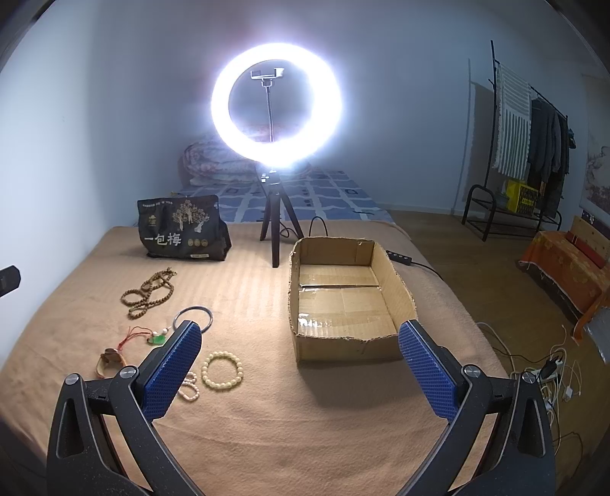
the depth at the empty cardboard box located at column 344, row 301? A rough figure will do.
=> around 0.40 metres
the depth at the surface at column 238, row 97? A rough figure will do.
=> around 0.39 metres
the depth at the surface at column 297, row 310? A rough figure will do.
=> around 0.36 metres
the depth at the surface at column 279, row 367? A rough figure will do.
=> around 0.29 metres
the depth at the surface at column 406, row 425? A rough figure will do.
=> around 0.20 metres
